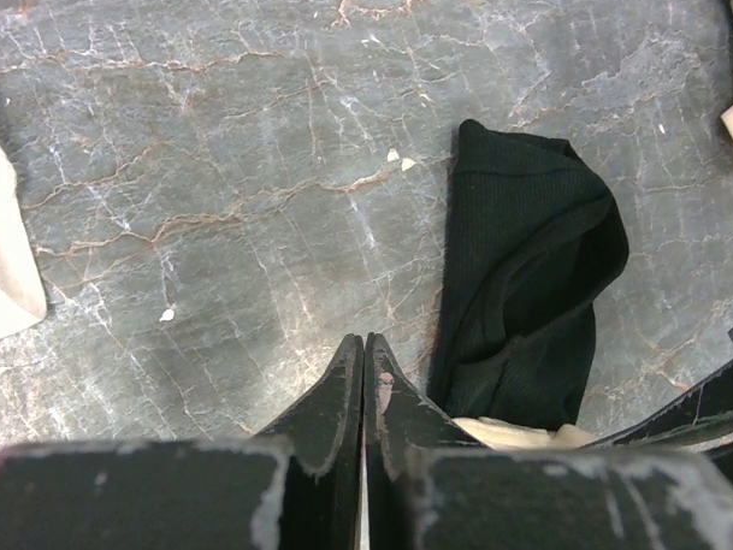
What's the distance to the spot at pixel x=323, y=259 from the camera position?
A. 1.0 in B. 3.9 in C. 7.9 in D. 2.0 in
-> C
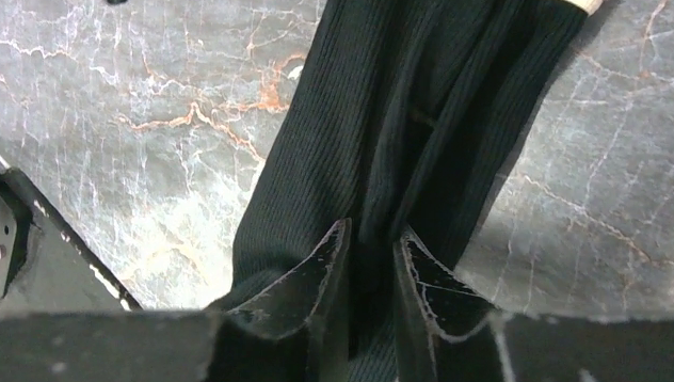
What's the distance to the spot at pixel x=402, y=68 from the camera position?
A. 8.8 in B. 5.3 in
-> B
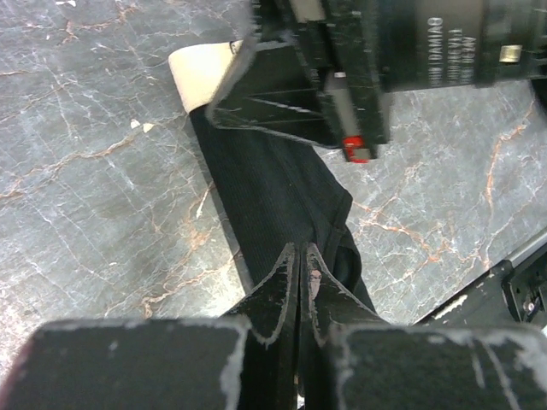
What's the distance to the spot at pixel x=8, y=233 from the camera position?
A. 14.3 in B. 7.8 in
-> B
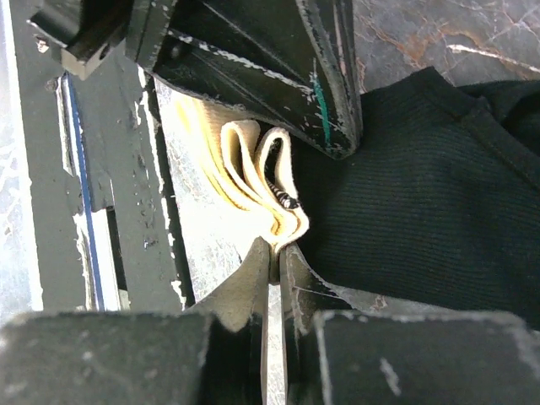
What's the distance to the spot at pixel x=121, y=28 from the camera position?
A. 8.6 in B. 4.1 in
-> B
